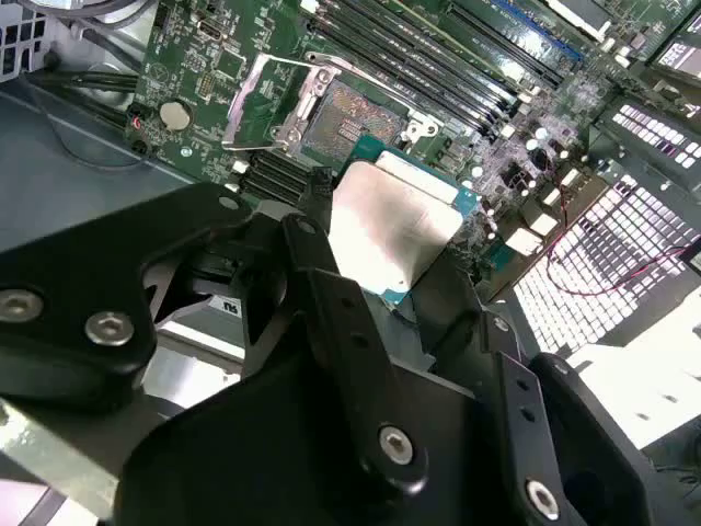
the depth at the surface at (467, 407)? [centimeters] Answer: 8.7 cm, roughly.
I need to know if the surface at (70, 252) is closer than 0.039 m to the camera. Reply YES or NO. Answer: NO
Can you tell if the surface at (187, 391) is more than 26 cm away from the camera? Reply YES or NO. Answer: YES
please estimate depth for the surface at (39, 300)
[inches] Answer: Roughly 2.4 in from the viewpoint.
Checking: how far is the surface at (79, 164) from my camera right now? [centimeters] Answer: About 27.8 cm from the camera.
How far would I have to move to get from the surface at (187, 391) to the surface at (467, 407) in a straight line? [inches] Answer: ~13.9 in
